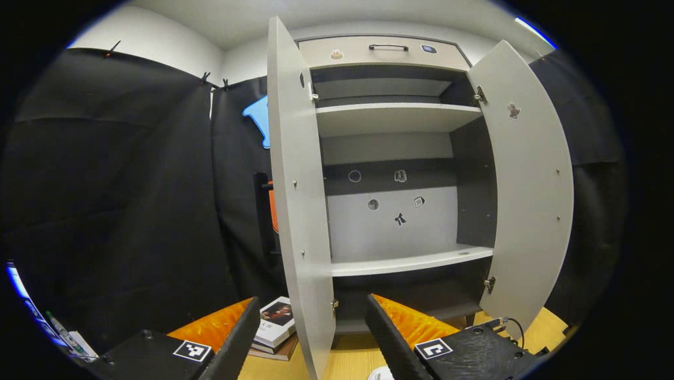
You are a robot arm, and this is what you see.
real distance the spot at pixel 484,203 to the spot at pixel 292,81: 24 inches
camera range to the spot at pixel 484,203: 20 inches
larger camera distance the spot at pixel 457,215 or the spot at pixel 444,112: The spot at pixel 457,215
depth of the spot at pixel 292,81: 11 inches
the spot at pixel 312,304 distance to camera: 10 inches
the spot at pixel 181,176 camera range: 27 inches
